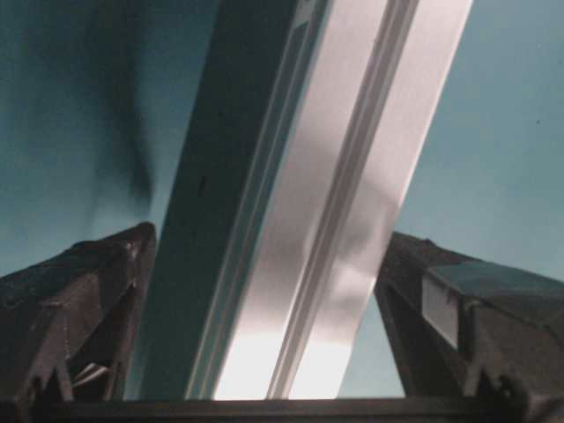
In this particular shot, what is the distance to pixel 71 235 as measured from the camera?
0.170 metres

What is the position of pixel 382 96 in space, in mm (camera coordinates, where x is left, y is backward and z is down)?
(-23, -118, -23)

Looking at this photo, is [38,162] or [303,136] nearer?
[303,136]

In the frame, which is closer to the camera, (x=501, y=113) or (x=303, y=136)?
(x=303, y=136)

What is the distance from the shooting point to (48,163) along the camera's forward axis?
0.164 meters

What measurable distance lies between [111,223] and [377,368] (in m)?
0.106

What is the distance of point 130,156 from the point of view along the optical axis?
168 mm

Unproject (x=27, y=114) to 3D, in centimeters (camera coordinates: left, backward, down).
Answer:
(7.0, -16.0, -2.7)

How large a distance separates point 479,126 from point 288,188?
90mm

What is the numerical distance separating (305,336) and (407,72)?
6.3cm

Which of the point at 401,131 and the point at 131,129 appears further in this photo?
the point at 131,129

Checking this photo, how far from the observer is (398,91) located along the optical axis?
10.7 centimetres

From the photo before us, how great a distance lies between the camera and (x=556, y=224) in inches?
7.55

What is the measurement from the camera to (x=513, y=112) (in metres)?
0.181

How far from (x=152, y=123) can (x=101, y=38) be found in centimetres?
2.8

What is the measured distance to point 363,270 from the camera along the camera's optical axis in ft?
0.427

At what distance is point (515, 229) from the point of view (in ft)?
0.627

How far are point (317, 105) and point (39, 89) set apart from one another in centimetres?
8.7

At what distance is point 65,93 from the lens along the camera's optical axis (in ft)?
0.528

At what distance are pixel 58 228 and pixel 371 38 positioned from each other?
0.355 ft

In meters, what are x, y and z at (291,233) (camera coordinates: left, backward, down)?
(-0.004, -0.118, 0.005)
